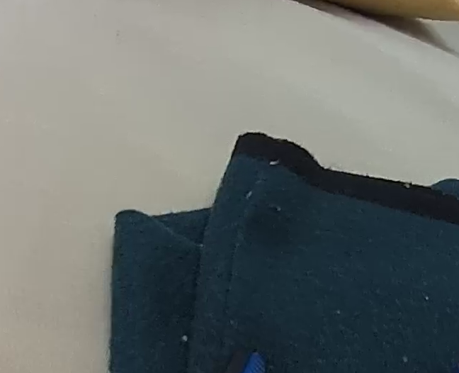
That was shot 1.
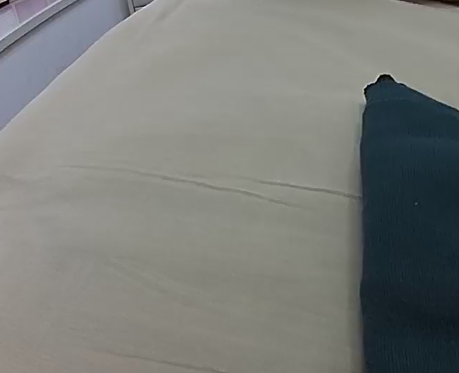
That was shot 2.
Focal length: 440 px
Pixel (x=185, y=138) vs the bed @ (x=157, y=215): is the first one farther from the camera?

yes

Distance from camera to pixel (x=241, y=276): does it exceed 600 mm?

no

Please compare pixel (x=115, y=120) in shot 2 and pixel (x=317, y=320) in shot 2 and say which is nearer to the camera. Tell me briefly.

Pixel (x=317, y=320) in shot 2.

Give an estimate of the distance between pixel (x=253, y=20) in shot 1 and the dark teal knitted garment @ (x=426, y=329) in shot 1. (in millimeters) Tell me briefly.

About 275 mm apart.

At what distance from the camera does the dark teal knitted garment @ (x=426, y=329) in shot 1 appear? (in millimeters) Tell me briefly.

114 mm, roughly.

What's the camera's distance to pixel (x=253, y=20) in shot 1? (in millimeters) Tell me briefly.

Somewhere near 325 mm.

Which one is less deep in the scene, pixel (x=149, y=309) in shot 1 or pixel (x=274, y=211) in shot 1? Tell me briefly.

That's pixel (x=149, y=309) in shot 1.

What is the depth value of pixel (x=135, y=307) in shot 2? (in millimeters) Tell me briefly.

Roughly 235 mm from the viewpoint.

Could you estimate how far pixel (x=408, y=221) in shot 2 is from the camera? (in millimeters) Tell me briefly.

Its depth is about 217 mm.

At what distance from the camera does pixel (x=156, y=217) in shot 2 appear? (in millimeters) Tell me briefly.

Roughly 290 mm from the viewpoint.

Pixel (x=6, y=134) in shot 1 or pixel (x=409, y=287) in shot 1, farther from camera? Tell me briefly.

Probably pixel (x=6, y=134) in shot 1.

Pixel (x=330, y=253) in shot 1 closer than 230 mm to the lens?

yes

